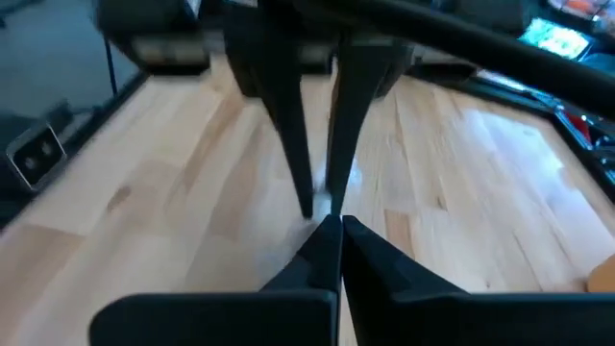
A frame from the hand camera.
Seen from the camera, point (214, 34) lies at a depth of 14 cm.
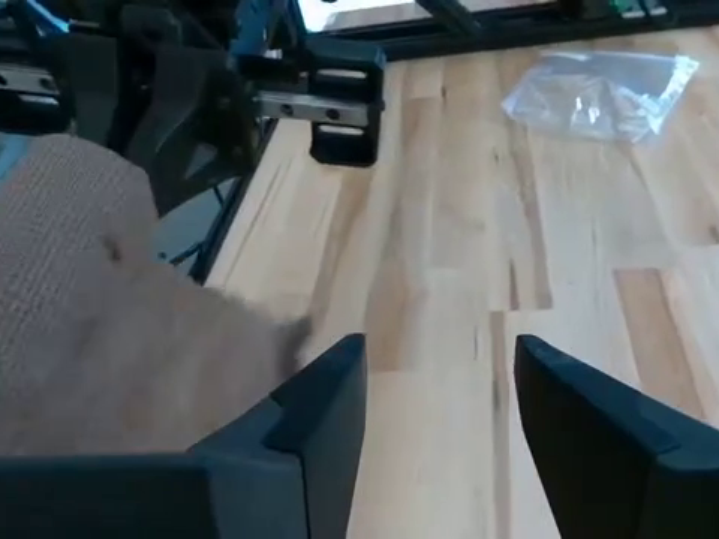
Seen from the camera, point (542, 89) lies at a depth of 50 cm.
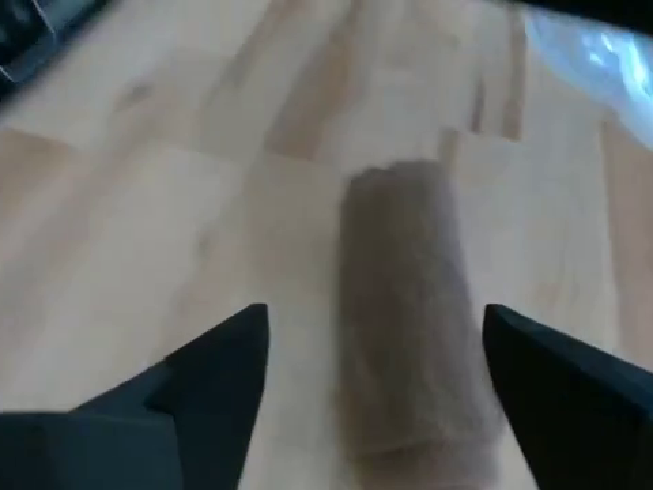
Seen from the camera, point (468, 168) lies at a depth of 23 cm.
